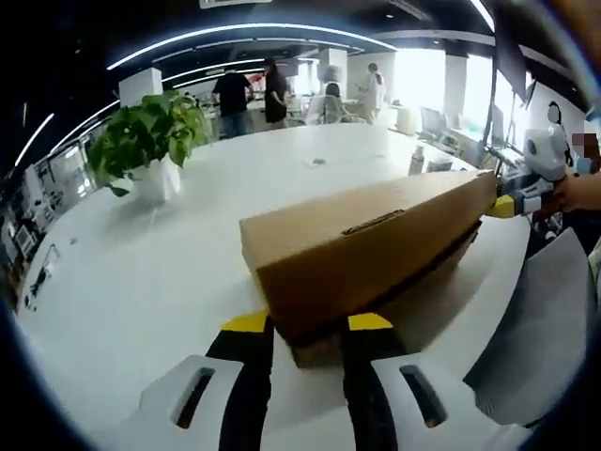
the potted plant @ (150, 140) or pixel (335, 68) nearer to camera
The potted plant @ (150, 140)
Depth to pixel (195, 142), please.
About 47.2 cm
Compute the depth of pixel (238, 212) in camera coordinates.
About 38.6 cm
